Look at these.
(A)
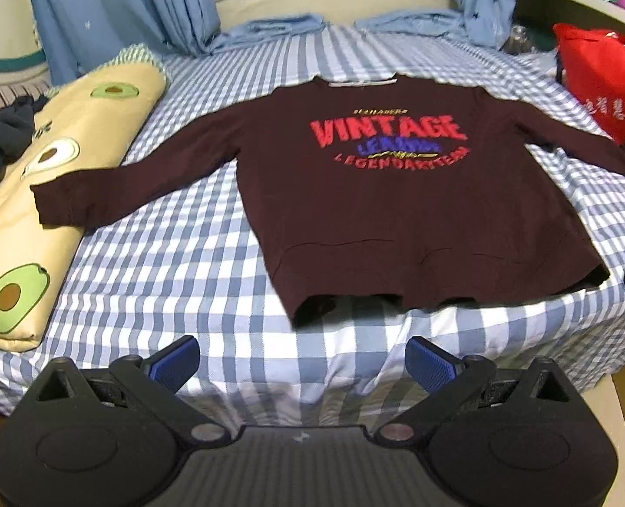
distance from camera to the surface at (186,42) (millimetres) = 1094
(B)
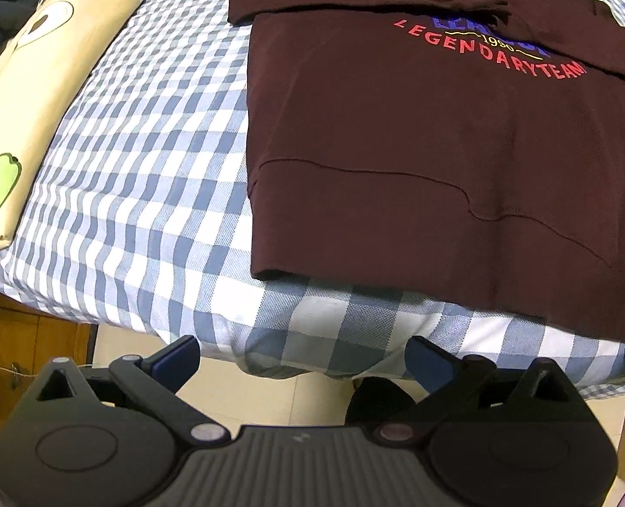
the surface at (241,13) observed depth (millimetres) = 310
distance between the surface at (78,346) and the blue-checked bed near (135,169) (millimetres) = 885
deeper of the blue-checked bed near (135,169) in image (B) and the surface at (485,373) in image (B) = blue-checked bed near (135,169) in image (B)
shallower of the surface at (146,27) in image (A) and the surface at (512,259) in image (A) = surface at (512,259) in image (A)
